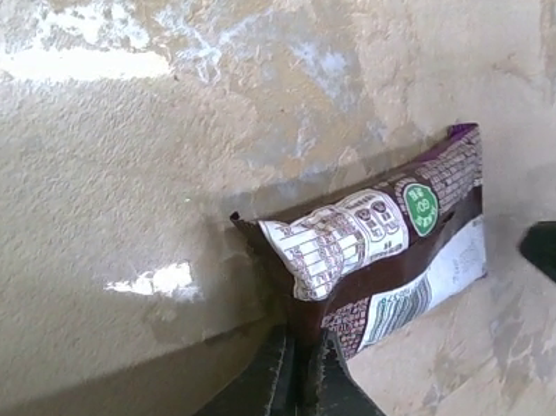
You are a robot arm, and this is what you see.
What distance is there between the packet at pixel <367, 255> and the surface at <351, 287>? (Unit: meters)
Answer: 0.009
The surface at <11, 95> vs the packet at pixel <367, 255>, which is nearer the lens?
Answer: surface at <11, 95>
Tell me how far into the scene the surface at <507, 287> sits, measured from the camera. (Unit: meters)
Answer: 0.239
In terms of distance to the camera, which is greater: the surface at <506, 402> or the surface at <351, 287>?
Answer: surface at <506, 402>
